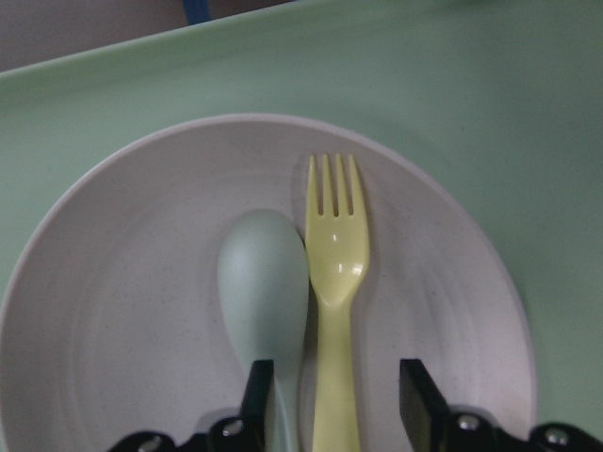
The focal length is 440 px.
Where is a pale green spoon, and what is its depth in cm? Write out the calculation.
Pixel: (262, 264)
Edge pixels: (228, 330), (304, 330)
Size in the image = 304 − 228 = 76 px
Actual size ≈ 3.0 cm
Distance from the camera = focal length × actual size ÷ size in the image = 440 × 3.0 ÷ 76 = 17.4 cm
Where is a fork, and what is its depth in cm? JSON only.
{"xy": [335, 226], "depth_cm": 17.0}
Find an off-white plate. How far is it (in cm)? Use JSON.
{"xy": [116, 348], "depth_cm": 18.8}
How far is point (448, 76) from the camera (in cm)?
17.7
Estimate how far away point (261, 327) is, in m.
0.17
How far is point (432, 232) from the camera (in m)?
0.16
